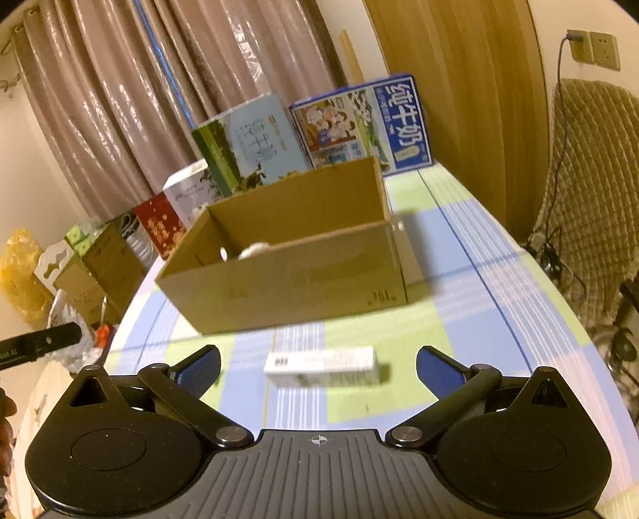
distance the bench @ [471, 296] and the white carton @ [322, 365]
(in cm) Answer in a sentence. From the bench @ [471, 296] to the white carton @ [322, 365] it is 20.7 centimetres.
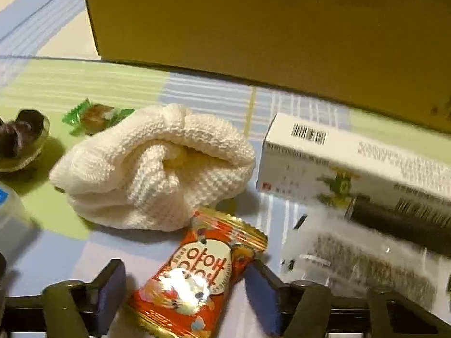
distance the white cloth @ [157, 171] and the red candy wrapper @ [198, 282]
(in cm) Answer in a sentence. From the white cloth @ [157, 171] to the red candy wrapper @ [198, 282] it is 5.0 centimetres.
